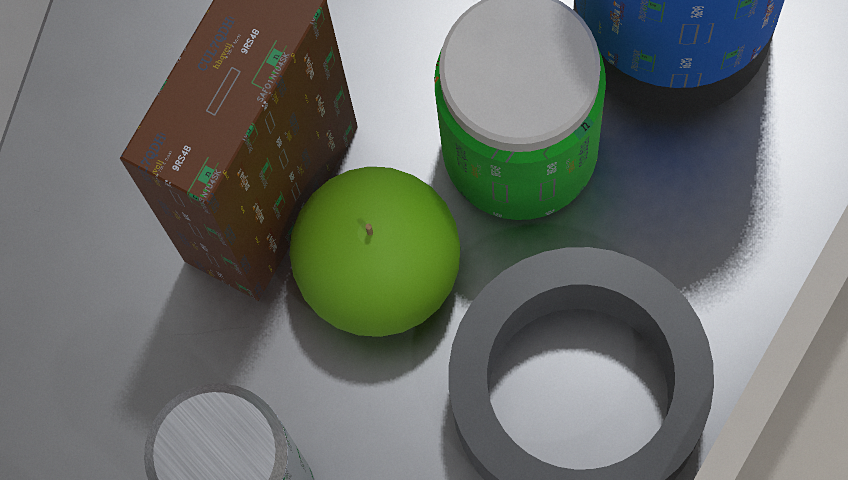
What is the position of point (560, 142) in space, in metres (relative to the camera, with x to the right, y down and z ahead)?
(0.053, -0.038, 0.905)

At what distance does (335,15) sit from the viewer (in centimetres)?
102.7

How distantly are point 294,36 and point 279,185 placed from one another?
0.313 feet

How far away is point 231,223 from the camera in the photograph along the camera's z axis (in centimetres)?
88.3

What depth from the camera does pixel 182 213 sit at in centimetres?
88.3

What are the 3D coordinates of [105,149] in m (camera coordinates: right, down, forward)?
(-0.140, -0.040, 1.017)

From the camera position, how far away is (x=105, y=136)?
101.8cm

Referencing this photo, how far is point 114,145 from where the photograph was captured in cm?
101.7

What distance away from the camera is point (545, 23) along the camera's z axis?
0.90 m

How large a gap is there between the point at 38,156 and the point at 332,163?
0.430 feet

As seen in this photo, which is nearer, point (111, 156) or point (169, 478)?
point (169, 478)

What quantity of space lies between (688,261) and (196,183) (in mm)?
253

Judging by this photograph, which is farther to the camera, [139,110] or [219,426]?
[139,110]

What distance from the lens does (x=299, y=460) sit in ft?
2.95

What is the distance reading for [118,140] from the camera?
1017 mm

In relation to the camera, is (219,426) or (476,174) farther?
(476,174)

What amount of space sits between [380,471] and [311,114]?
0.16 meters
